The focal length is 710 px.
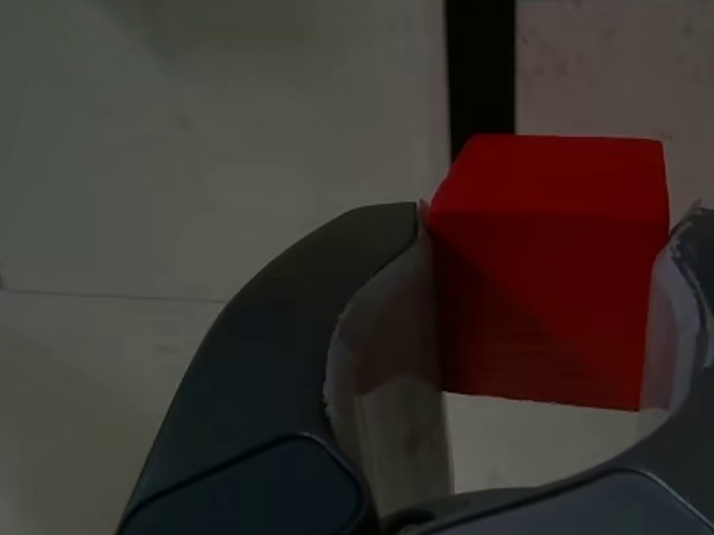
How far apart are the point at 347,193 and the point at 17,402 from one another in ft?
0.55

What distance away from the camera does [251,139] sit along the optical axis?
0.681ft

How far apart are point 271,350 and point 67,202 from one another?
0.565ft

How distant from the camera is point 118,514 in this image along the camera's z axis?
309mm

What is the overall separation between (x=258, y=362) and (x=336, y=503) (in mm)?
23

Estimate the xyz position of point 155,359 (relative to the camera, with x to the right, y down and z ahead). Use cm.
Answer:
(-7.1, 3.3, 25.9)

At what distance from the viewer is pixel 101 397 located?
27.5 cm

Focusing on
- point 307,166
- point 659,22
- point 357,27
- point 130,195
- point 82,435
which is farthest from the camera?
point 82,435

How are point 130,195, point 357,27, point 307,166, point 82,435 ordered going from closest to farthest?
point 357,27 < point 307,166 < point 130,195 < point 82,435

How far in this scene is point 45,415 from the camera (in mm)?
288

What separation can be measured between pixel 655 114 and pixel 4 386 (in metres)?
0.25

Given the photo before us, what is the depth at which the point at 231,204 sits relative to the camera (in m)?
0.22

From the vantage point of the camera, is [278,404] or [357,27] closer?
[278,404]

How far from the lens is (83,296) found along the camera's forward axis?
253mm

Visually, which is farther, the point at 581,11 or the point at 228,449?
the point at 581,11

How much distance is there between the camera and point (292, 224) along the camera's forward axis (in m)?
0.22

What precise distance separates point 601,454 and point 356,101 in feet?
0.47

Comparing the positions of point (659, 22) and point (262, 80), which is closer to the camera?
point (659, 22)

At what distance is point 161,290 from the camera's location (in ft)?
0.80

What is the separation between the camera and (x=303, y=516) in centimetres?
6.7

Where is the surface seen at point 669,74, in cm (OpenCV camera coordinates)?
(7.8, -4.9, 16.9)

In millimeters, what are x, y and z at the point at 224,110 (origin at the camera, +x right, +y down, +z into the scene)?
(-37, -44, 205)

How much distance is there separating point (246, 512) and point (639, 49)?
0.493ft
